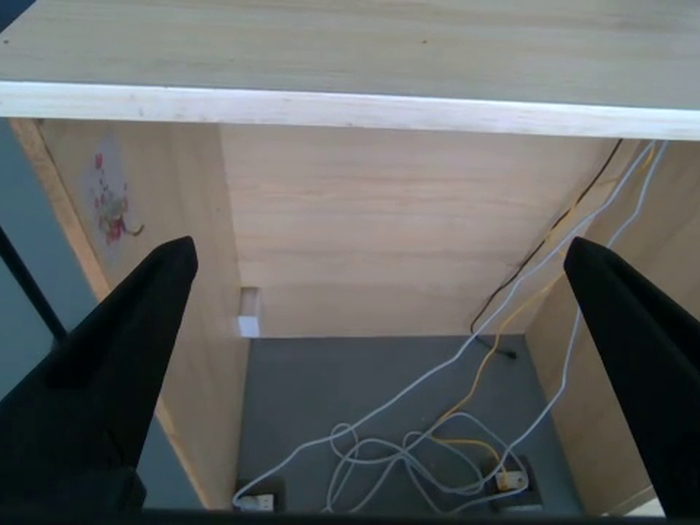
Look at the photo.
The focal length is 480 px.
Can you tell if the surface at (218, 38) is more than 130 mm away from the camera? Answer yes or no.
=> Yes.
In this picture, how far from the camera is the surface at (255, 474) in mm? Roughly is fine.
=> 1003
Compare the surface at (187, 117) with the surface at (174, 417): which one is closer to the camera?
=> surface at (187, 117)
